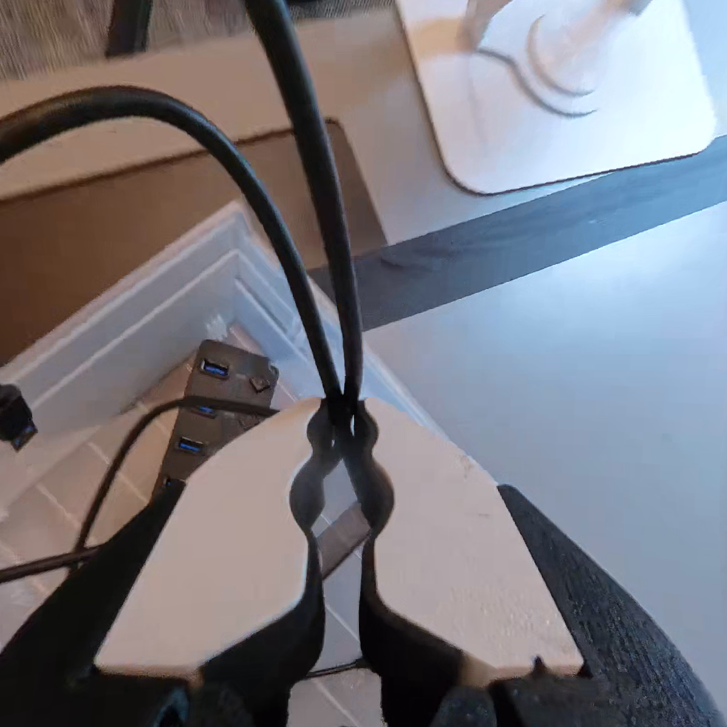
How far off is the black USB hub at (212, 410) from whoever took this picture? Answer in a sentence.
Answer:
I'd estimate 10.4 inches.
If I'm looking through this camera, how far away is pixel (268, 568)? Answer in a sentence.
Answer:
Pixel (268, 568) sits about 2.9 inches away.
hey which is further back, pixel (107, 313) or pixel (348, 158)
Answer in a sentence.
Answer:
Pixel (348, 158) sits farther back.
